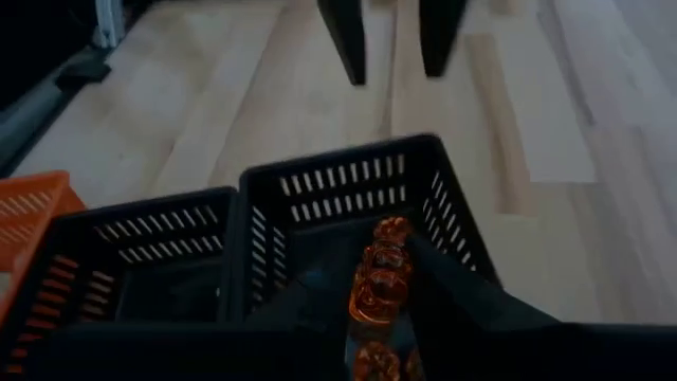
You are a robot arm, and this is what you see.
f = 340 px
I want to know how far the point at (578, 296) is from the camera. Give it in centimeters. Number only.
18.2
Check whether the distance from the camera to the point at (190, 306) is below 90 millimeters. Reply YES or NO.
NO
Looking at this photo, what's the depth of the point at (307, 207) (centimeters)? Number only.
21.8
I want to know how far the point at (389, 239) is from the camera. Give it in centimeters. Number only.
10.6
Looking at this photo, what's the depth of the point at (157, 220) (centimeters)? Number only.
19.9
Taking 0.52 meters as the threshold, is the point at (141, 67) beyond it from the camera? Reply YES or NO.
NO
